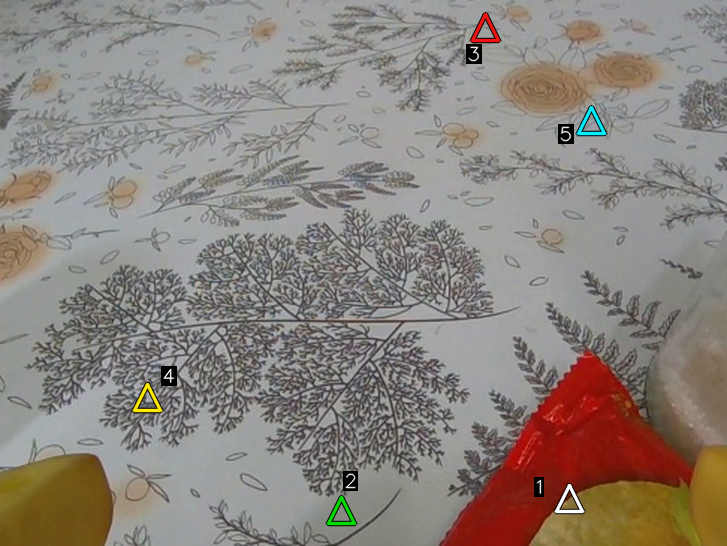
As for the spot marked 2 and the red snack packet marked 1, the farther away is the spot marked 2.
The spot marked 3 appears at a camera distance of 306 mm.
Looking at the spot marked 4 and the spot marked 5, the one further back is the spot marked 5.
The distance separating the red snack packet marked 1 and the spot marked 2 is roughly 61 mm.
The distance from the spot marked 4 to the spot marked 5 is 210 mm.
